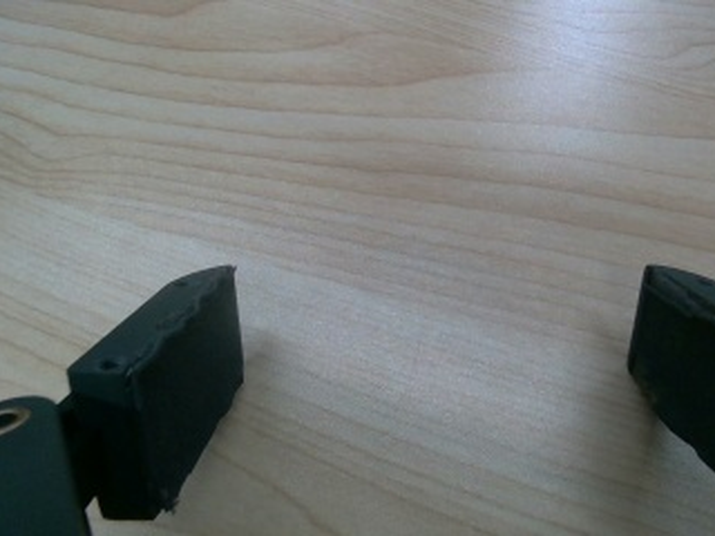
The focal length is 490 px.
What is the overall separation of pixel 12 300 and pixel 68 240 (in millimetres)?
18

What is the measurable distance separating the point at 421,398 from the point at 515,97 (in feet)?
0.29

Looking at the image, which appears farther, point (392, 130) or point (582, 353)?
point (392, 130)

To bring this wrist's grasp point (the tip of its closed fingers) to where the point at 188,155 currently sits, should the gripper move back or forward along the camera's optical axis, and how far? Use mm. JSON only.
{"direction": "forward", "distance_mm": 21}

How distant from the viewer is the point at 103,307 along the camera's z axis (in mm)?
112

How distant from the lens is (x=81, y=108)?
0.14m

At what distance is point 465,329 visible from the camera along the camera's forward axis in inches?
4.05

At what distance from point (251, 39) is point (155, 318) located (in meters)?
0.11

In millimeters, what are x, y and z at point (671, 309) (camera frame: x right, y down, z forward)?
(50, 7, 73)

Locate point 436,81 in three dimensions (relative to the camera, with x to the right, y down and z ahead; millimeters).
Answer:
(23, -54, 139)

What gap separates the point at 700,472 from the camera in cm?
8.6

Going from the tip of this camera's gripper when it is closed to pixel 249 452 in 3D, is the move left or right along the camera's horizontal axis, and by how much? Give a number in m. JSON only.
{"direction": "left", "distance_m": 0.039}

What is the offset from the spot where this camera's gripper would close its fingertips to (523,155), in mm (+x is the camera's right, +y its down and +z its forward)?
(26, -36, 13)

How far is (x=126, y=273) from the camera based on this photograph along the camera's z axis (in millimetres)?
116

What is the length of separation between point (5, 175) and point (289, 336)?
90mm

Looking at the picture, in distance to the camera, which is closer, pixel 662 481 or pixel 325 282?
pixel 662 481

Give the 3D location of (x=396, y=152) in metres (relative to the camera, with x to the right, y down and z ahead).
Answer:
(0.011, -0.030, 0.127)

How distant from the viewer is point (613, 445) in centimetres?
8.9

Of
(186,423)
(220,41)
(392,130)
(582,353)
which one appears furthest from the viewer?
(220,41)

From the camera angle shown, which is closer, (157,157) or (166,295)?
(166,295)

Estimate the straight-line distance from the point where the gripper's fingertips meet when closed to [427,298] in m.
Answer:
0.005

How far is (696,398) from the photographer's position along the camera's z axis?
69mm

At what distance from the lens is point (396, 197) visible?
12.0 cm

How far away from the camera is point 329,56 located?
14.7 centimetres

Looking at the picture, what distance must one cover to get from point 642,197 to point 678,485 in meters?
0.07

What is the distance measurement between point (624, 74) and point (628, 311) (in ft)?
0.25

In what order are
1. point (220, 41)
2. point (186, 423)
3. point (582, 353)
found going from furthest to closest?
point (220, 41), point (582, 353), point (186, 423)
